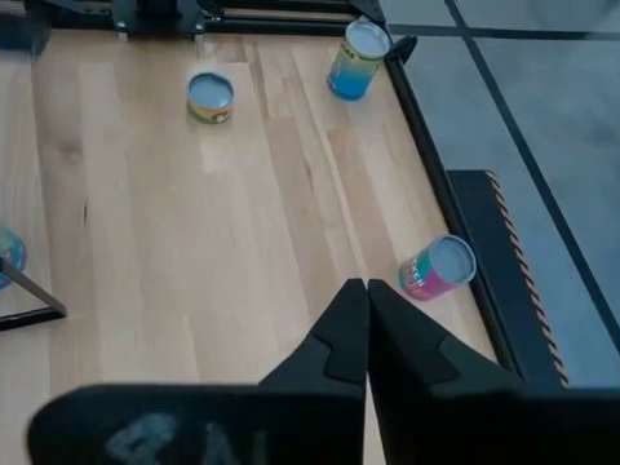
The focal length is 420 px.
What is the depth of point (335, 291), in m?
0.539
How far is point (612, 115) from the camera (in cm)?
234.0
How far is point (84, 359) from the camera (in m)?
0.433
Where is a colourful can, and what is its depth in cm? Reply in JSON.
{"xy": [439, 270], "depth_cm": 50.1}
